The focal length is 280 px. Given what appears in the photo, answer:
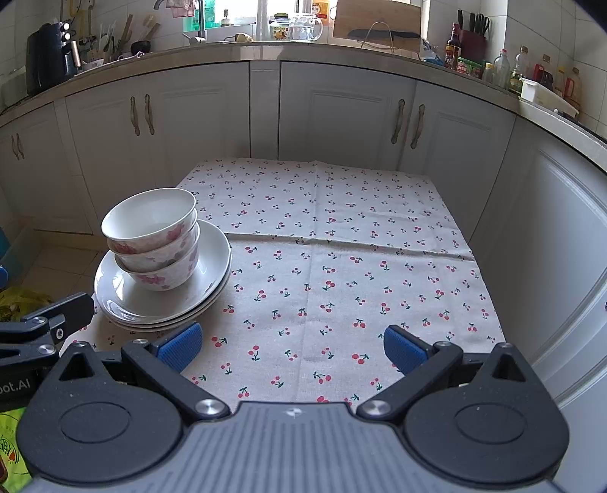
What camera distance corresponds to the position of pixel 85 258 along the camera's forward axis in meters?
1.167

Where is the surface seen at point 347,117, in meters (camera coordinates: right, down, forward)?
(0.156, -0.408, 0.737)

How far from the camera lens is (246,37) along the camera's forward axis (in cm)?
70.6

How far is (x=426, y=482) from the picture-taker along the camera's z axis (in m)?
0.030

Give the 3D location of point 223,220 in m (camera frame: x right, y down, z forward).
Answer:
(-0.116, -0.064, 0.460)

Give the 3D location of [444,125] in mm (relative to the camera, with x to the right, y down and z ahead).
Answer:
(454, -400, 694)

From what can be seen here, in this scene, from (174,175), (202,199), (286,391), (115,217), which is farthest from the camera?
(174,175)

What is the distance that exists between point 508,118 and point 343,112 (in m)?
0.551

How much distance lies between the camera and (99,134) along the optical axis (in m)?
0.792

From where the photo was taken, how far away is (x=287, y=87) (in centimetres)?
69.1

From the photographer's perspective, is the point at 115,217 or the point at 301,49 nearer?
the point at 115,217

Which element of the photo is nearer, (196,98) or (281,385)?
(281,385)

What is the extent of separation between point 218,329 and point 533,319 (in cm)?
79.8

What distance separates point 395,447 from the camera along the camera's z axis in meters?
0.038

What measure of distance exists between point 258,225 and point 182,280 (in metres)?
0.179

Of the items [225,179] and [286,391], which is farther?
[225,179]

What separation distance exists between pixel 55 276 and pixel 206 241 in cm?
130.6

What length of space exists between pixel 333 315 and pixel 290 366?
0.274 feet

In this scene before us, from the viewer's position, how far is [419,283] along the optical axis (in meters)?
0.362

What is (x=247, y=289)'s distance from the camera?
350 mm

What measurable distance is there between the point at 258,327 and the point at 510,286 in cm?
81.7

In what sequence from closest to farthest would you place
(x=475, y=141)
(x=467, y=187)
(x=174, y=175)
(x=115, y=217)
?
(x=115, y=217), (x=475, y=141), (x=467, y=187), (x=174, y=175)

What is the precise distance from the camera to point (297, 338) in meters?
0.296
